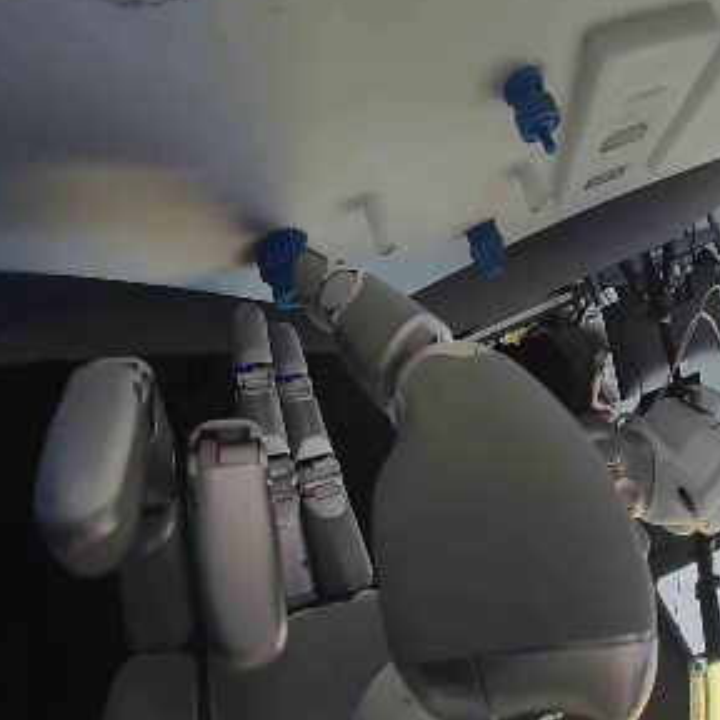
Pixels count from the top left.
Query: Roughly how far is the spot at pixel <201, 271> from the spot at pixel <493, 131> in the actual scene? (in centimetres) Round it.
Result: Around 12 centimetres.
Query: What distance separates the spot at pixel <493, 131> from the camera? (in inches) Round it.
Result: It's about 4 inches away.
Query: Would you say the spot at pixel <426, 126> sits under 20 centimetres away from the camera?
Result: yes
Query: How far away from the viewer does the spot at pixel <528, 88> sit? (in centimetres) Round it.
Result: About 9 centimetres from the camera.
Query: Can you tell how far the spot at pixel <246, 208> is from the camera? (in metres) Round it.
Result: 0.11 metres from the camera.
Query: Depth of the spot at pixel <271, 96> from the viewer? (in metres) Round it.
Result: The depth is 0.07 metres.
